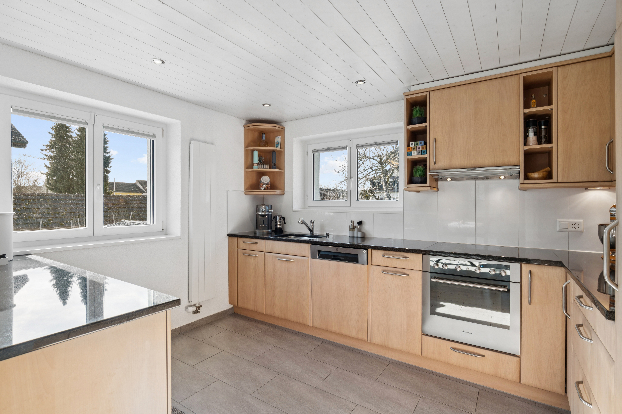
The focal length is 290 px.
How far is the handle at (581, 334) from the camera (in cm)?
124.1
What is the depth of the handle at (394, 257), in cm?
227.2
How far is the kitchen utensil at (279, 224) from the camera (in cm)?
337.0
